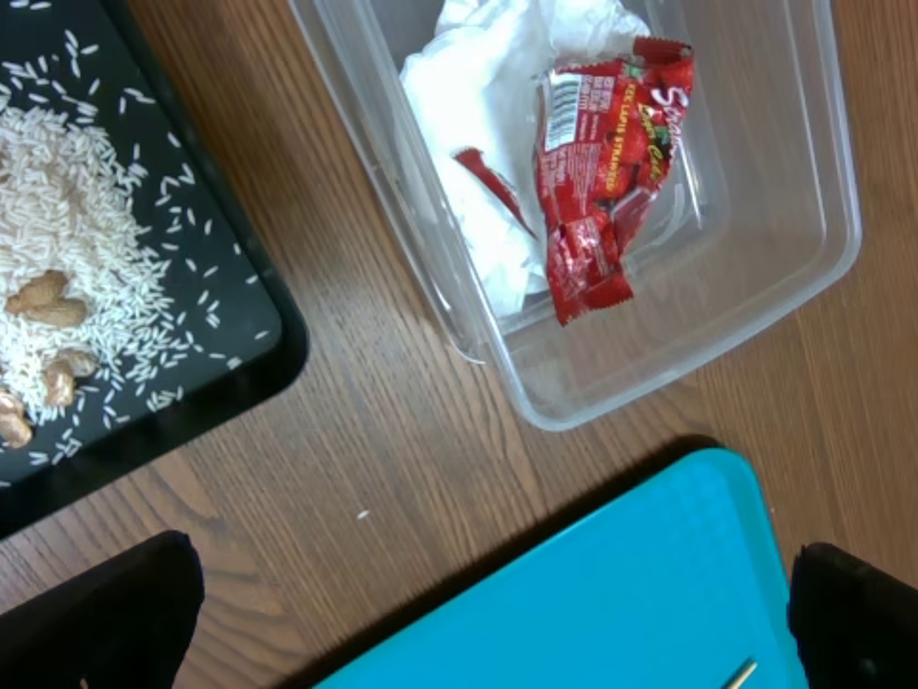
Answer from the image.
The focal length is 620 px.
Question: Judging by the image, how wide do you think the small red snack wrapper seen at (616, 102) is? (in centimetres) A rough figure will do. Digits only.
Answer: 6

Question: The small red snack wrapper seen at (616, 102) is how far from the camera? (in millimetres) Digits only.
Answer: 267

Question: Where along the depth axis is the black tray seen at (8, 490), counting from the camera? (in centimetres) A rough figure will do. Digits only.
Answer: 27

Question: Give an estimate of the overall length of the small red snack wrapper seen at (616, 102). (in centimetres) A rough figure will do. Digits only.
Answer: 11

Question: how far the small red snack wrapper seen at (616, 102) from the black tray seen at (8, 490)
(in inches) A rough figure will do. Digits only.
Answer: 13

